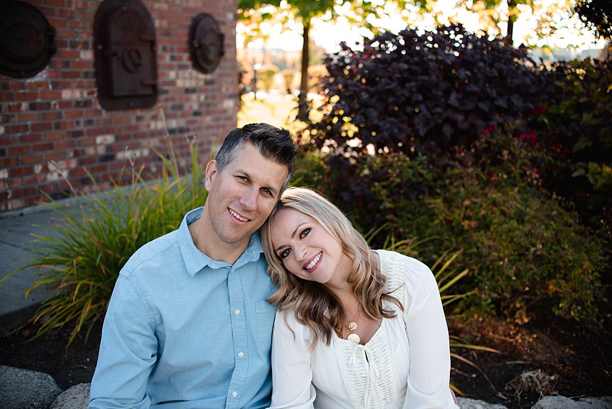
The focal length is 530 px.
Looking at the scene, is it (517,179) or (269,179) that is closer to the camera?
(269,179)

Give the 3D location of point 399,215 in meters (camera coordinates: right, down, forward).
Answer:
(0.67, 0.08, 3.84)

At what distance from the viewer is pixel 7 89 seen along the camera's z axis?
450cm

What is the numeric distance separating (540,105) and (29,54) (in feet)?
13.8

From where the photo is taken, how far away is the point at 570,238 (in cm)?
336

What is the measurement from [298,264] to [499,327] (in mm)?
1951

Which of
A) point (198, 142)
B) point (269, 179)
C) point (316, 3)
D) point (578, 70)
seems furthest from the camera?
point (316, 3)

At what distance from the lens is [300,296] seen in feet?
7.11

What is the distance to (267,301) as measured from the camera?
2135 millimetres

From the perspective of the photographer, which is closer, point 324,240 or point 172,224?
point 324,240

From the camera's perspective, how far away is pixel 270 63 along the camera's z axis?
55438 millimetres

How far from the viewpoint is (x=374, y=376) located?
2.10 meters

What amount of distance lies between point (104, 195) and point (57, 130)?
75cm

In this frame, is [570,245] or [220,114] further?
[220,114]

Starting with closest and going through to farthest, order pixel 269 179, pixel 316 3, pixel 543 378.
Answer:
1. pixel 269 179
2. pixel 543 378
3. pixel 316 3

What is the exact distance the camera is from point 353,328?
2.20m

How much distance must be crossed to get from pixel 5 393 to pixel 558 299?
318 centimetres

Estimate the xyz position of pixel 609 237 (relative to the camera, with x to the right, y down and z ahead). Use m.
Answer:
(2.02, 0.22, 3.56)

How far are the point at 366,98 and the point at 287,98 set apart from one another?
16.3m

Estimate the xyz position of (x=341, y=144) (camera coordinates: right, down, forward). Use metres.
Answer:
(0.27, -0.46, 4.06)

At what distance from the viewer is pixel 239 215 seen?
79.0 inches

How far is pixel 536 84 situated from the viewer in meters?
4.13

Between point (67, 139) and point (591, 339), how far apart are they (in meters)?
4.65
